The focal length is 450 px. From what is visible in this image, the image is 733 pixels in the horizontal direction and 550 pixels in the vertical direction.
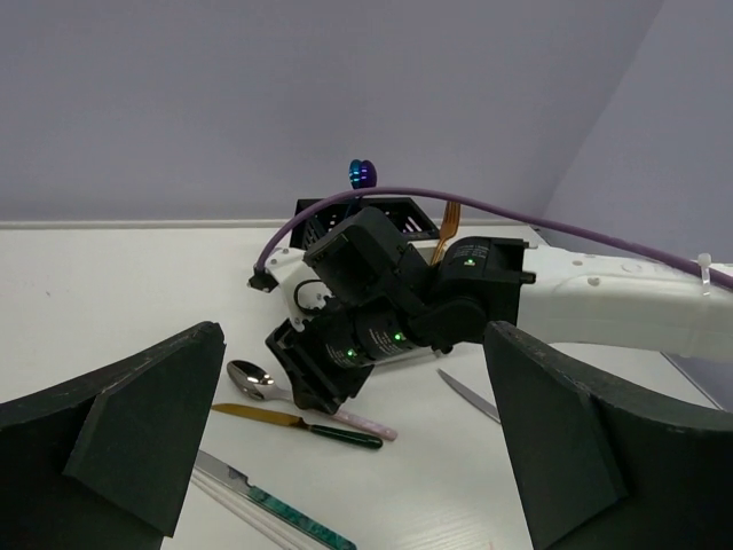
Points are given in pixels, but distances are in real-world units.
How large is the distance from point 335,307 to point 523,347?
0.933 ft

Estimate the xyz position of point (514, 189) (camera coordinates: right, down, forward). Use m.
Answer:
(0.322, -0.203, 0.991)

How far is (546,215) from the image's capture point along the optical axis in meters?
1.076

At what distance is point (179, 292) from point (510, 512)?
0.489m

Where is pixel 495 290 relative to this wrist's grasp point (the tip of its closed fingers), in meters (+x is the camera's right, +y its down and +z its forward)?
(0.092, -0.010, 0.157)

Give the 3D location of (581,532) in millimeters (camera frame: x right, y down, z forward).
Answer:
(39, 46, 82)

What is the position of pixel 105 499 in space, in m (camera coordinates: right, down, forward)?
(-0.053, 0.043, 0.089)

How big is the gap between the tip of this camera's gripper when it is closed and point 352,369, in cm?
28.4

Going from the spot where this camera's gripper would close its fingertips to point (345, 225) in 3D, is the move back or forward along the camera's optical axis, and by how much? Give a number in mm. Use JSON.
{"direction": "forward", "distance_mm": 191}

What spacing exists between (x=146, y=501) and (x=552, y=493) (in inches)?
3.61

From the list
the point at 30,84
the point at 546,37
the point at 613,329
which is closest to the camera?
the point at 613,329

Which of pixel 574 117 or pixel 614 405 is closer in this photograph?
pixel 614 405

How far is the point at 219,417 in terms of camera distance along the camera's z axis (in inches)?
19.04

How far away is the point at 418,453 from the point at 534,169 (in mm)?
700

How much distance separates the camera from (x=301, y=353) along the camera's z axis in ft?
1.339

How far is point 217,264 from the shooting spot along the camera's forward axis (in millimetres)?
665

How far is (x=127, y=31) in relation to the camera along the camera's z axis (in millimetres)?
539

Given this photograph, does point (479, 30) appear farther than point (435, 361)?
Yes

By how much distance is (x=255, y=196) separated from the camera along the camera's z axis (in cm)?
76.0

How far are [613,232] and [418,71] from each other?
52.7cm

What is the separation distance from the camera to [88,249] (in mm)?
621

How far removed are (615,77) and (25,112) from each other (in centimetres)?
98.9

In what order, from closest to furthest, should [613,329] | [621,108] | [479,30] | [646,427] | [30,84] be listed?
[646,427], [613,329], [30,84], [479,30], [621,108]

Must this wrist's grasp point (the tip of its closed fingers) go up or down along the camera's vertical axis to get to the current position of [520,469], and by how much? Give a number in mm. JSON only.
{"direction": "down", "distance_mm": 33}

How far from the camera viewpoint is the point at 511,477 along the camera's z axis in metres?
0.520

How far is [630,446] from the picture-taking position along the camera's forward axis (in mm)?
64

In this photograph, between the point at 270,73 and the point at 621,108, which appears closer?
the point at 270,73
